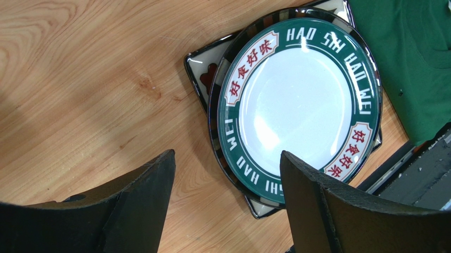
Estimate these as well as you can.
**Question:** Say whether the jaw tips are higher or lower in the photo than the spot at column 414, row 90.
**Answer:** lower

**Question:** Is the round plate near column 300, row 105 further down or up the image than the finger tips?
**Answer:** up

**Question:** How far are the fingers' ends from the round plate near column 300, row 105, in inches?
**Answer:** roughly 5.8 inches

